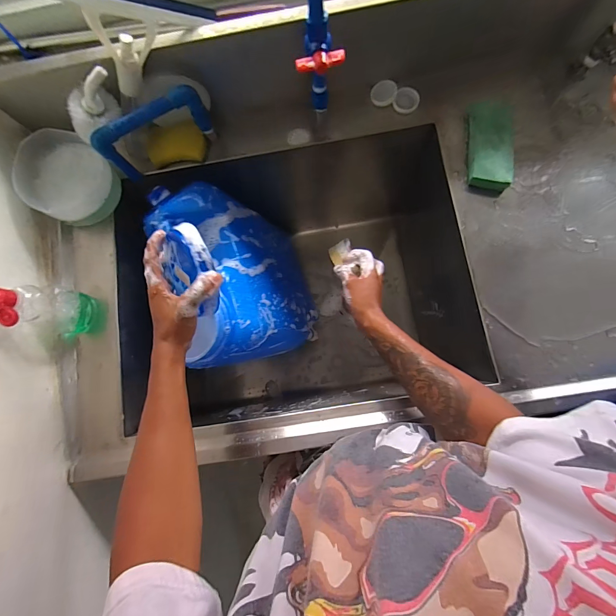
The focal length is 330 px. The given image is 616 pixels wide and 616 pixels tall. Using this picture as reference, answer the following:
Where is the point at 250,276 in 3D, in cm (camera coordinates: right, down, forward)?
(-10.2, -5.7, 58.6)

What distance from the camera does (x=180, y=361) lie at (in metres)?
0.407

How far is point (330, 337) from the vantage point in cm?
92.8

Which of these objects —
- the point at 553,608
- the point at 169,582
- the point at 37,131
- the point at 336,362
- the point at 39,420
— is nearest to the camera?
the point at 553,608

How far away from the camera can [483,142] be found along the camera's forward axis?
21.43 inches

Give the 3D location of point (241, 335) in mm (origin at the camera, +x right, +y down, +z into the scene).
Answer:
(-107, 44, 526)

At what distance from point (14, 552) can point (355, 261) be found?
617 mm

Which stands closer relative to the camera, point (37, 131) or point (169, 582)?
point (169, 582)

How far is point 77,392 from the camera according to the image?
55.5 cm

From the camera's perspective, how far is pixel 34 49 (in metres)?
0.523

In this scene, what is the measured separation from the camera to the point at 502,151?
539mm

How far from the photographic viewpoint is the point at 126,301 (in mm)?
599

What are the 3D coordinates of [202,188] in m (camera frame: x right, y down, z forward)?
(-0.187, -0.212, 0.582)

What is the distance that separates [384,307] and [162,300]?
628 millimetres

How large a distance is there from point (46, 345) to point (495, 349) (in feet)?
2.377

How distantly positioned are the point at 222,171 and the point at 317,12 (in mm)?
402

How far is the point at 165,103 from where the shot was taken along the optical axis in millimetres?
501

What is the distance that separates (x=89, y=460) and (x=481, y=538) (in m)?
0.579

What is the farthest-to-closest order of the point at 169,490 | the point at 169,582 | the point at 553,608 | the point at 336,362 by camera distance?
the point at 336,362 > the point at 169,490 > the point at 169,582 > the point at 553,608

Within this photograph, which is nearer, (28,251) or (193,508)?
(193,508)

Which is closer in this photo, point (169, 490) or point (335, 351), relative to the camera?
point (169, 490)

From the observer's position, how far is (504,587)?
0.164 metres

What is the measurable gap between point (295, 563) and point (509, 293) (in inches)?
19.63
